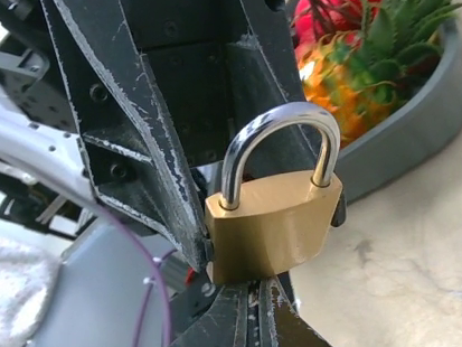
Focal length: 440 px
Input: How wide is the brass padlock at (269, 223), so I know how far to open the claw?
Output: I'd put it at 3.5 centimeters.
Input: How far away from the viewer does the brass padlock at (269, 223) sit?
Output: I'd say 11.3 centimeters.
